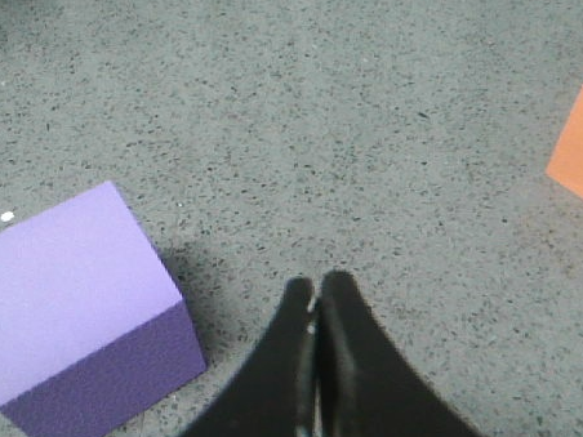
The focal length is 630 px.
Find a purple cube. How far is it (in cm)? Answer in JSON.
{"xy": [74, 312], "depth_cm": 20.6}
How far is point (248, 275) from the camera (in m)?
0.282
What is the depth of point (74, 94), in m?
0.351
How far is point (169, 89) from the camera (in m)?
0.355
